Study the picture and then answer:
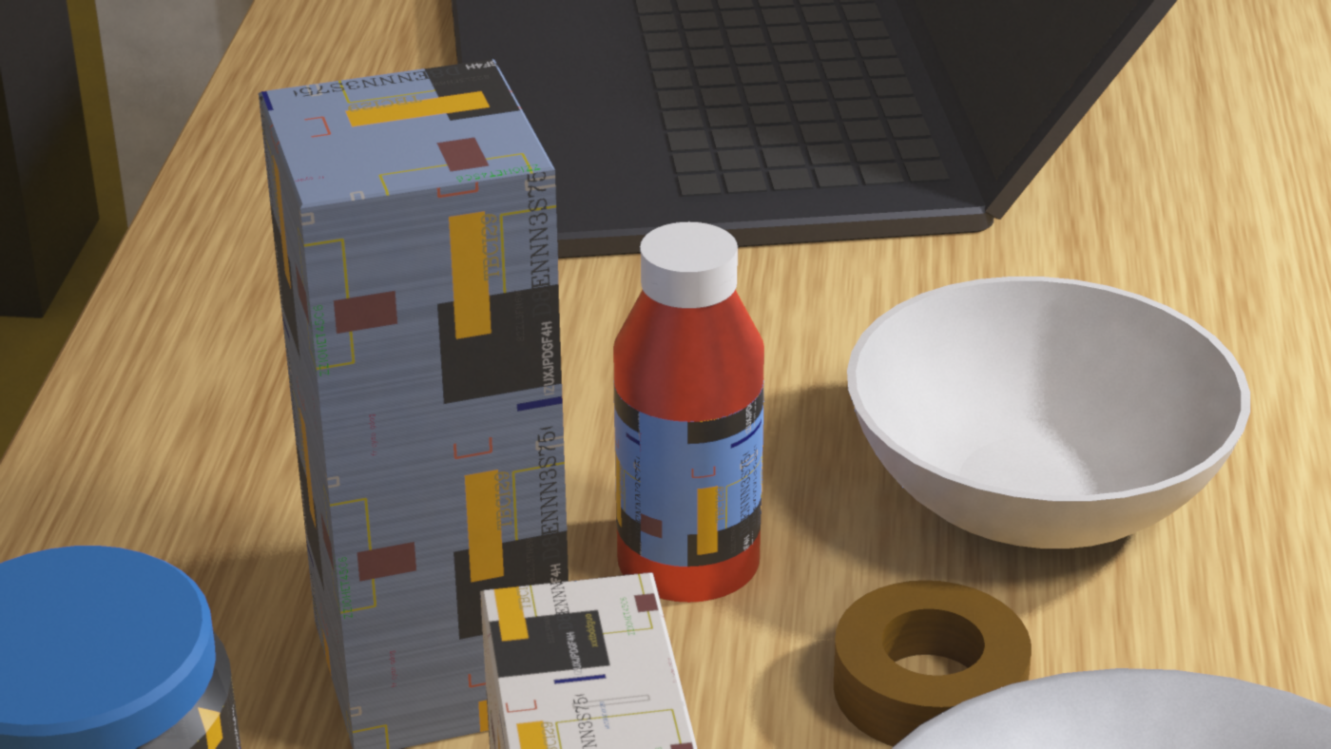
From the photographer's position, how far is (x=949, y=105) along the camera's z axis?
3.536 feet

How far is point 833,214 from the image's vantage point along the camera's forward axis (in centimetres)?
100.7

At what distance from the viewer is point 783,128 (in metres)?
1.06

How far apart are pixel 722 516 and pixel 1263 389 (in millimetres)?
238

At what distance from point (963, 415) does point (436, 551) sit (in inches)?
9.65

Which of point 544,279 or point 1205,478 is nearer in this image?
point 544,279

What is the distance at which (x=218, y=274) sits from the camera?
99.3 centimetres

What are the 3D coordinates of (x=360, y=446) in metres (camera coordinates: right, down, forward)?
(-0.085, 0.020, 0.697)

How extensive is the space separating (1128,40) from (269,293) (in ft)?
1.15

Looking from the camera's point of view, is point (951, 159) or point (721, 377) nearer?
point (721, 377)

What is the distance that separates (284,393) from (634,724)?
42.4cm

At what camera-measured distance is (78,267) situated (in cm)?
273.7

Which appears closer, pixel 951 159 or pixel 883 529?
pixel 883 529

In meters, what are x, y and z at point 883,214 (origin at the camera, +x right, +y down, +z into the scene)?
(0.088, -0.065, 1.007)

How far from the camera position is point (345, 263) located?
2.178 ft

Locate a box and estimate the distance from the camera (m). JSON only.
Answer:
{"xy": [418, 378], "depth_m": 0.691}

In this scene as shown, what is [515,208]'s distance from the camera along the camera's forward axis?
67.0 centimetres

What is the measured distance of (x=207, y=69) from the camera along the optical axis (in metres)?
2.38
